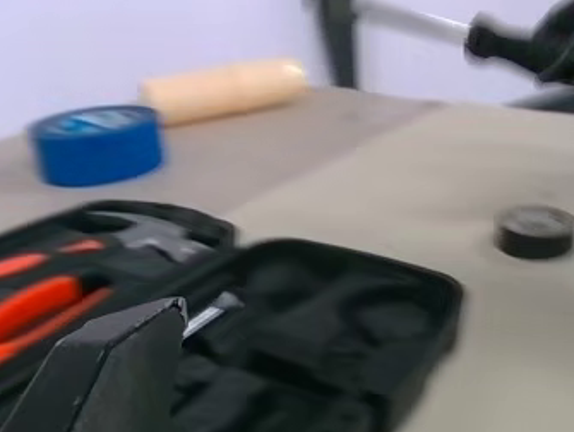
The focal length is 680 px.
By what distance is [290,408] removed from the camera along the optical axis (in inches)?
10.27

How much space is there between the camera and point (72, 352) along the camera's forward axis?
0.08 m

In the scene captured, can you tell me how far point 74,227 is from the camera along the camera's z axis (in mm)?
446

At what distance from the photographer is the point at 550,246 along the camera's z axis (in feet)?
1.27

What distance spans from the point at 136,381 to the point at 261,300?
25.6 cm

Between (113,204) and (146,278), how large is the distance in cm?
11.1

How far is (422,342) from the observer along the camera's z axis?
0.28 meters

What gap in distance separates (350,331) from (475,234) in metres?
0.16

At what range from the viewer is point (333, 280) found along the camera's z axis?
34.8 cm

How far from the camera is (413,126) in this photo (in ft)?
2.22

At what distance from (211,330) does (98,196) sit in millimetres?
289

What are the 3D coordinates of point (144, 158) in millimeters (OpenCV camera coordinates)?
(-122, -49, 611)

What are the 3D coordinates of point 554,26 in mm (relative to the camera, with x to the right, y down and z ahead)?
(140, -100, 355)

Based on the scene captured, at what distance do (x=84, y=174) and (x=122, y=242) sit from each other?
0.21 m

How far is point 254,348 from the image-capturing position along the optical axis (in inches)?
11.57

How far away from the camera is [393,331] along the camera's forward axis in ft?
0.98

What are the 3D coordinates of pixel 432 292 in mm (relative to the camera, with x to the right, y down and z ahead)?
(70, 37, 323)
